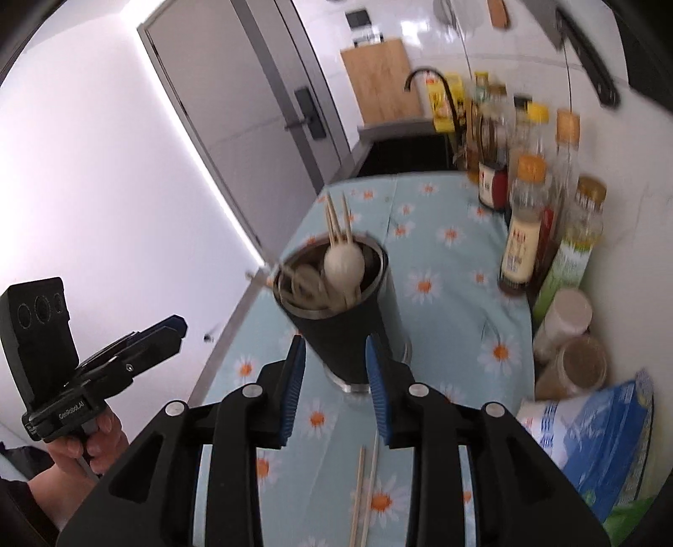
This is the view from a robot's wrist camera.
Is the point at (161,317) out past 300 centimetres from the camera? No
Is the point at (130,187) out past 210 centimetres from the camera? No
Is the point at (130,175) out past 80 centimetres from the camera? Yes
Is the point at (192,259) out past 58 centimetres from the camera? Yes
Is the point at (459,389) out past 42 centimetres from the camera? No
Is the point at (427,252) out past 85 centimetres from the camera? No
